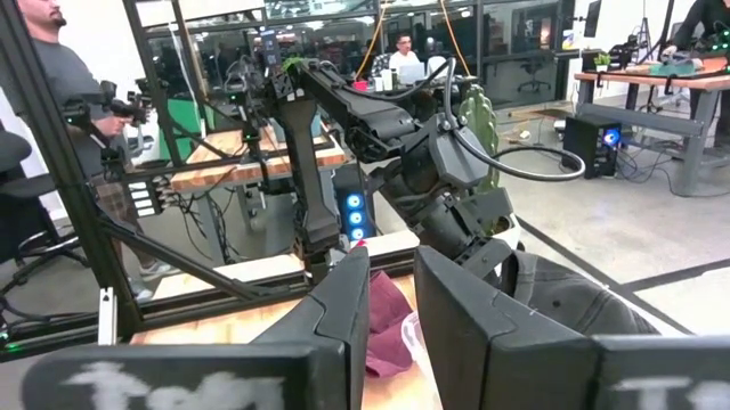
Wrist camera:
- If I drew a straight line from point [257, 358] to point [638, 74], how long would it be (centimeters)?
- 382.2 cm
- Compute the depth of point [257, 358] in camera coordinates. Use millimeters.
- 34 mm
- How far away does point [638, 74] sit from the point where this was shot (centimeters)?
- 295.5 cm
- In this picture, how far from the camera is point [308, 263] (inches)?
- 28.9 in
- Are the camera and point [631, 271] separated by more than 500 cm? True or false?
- False
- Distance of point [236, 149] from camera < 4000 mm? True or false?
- True
